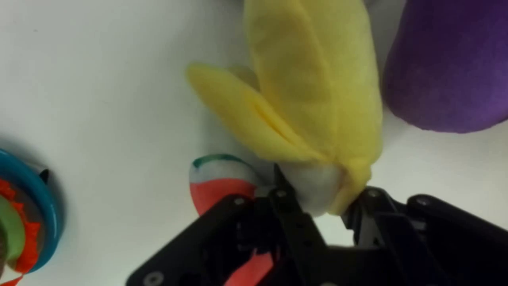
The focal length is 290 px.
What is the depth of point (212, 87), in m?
0.14
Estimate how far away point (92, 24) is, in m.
0.17
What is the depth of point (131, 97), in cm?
17.7
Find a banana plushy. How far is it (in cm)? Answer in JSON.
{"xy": [297, 106], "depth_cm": 12.9}
